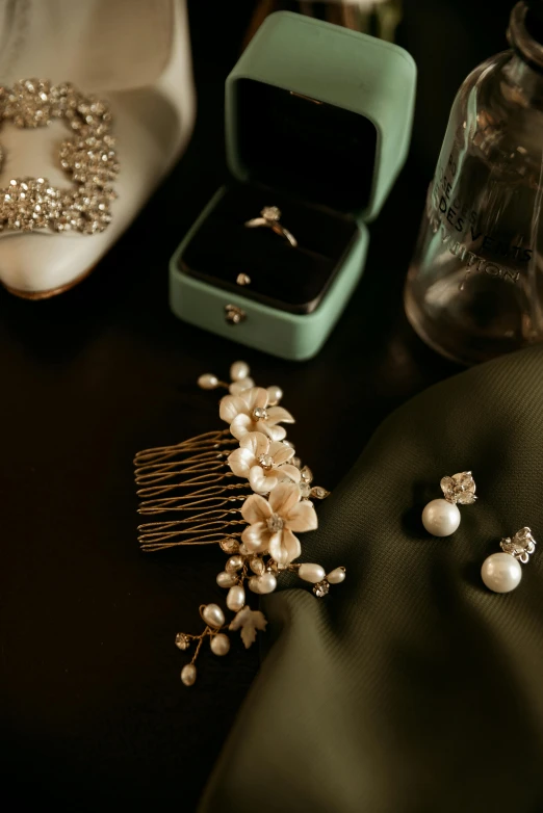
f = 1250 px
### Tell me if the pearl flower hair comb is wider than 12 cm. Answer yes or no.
No.

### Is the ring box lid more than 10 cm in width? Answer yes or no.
No.

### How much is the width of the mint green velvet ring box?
About 5.4 cm.

